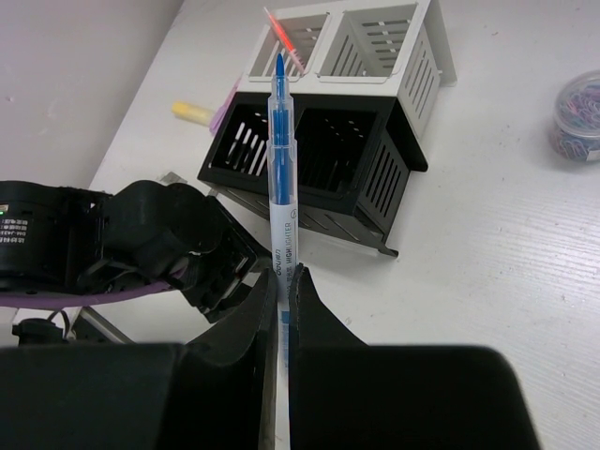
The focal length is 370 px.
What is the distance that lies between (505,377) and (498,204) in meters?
0.37

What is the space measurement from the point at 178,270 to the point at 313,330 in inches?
8.29

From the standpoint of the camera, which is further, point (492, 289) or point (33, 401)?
point (492, 289)

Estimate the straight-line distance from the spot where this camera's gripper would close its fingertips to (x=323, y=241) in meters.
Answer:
0.29

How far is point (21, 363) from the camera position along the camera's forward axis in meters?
0.03

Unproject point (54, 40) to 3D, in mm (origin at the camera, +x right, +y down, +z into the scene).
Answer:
(-455, -344, 675)

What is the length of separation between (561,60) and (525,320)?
264 mm

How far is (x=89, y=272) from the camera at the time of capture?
24.9 centimetres

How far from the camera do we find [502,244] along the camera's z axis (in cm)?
34.3

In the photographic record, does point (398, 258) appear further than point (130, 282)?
Yes

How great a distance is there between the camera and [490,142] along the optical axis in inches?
14.92

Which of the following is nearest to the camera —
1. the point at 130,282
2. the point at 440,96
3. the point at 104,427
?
the point at 104,427

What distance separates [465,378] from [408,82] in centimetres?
34.7

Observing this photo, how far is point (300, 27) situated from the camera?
39.9cm

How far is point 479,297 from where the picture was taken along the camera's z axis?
0.34 metres

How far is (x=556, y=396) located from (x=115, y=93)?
2.878 feet

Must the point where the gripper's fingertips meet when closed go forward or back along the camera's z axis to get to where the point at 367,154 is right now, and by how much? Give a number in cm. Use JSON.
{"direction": "forward", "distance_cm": 14.1}

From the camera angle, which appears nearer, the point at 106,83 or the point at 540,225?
the point at 540,225

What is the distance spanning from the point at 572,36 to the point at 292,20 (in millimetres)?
288

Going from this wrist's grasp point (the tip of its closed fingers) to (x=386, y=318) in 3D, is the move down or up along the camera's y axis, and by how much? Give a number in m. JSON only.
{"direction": "down", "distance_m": 0.072}

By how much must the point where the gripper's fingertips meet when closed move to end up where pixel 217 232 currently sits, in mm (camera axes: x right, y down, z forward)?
(-57, -16, 126)

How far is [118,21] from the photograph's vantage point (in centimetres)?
74.8

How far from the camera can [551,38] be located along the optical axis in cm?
38.2

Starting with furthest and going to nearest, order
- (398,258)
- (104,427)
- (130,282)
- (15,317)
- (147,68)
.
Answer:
(147,68)
(15,317)
(398,258)
(130,282)
(104,427)

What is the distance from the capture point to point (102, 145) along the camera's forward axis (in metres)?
0.79

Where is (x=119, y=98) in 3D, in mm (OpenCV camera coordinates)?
(-391, -276, 788)

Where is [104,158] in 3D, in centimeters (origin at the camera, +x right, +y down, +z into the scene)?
(-40.6, -14.1, 75.7)
